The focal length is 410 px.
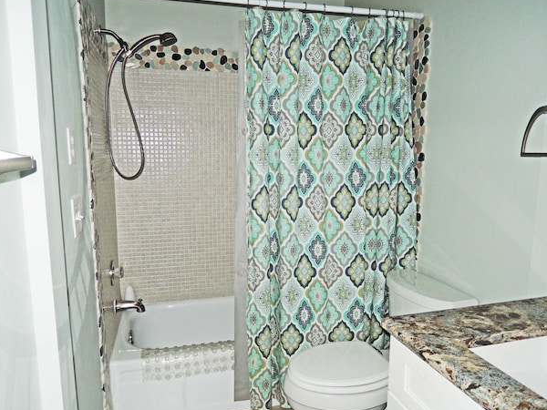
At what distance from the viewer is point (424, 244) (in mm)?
2114

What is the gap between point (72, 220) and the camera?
4.12 ft

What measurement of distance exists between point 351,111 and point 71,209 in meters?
1.34

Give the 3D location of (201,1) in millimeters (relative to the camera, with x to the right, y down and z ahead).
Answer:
(-314, -894, 1822)

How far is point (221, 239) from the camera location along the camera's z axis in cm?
283

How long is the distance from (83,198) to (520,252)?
161cm

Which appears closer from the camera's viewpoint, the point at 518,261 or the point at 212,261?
the point at 518,261

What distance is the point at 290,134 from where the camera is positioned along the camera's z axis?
193 cm

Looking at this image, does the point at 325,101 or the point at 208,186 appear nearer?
the point at 325,101

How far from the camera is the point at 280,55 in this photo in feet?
6.26

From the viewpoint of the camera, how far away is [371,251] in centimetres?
212

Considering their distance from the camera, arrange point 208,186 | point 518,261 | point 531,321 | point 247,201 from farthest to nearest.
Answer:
point 208,186 > point 247,201 > point 518,261 > point 531,321

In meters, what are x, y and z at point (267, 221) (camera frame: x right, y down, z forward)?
(-0.03, 0.08, 1.95)

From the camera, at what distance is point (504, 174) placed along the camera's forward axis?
1.61 m

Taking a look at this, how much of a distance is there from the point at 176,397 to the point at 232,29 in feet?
7.34

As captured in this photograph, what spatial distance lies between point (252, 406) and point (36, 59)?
6.03 feet

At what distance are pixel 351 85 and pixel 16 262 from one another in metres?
1.62

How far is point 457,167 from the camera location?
186 cm

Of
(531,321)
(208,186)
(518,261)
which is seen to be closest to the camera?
(531,321)

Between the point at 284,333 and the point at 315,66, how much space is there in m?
1.31

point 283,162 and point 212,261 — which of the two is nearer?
point 283,162

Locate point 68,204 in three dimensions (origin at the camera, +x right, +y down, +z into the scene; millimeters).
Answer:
(-614, -1, 1235)

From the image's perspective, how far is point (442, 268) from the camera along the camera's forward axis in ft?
6.50
